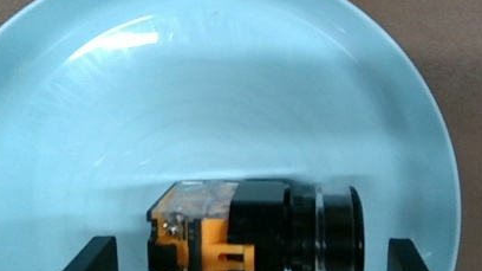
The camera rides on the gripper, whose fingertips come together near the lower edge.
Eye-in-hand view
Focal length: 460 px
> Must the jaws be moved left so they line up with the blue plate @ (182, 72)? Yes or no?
Yes
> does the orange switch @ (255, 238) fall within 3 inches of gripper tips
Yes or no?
Yes
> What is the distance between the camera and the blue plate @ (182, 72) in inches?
6.5 inches
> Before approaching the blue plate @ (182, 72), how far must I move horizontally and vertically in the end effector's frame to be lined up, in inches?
Left: 1.0 inches, then up: 2.7 inches
